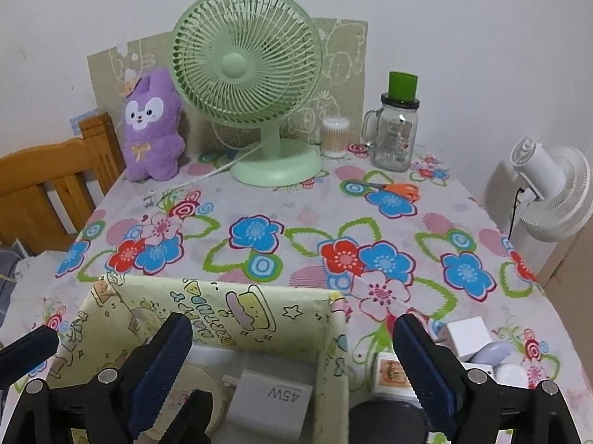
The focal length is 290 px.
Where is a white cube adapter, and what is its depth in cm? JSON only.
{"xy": [469, 337], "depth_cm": 22.2}
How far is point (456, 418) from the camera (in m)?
0.06
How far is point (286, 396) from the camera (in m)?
0.19
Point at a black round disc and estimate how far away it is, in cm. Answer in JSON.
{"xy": [386, 432], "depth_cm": 17.4}
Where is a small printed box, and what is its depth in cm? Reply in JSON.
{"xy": [393, 376], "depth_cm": 20.6}
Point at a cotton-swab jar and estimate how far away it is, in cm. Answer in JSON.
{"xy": [335, 136], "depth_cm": 51.9}
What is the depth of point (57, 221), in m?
0.64
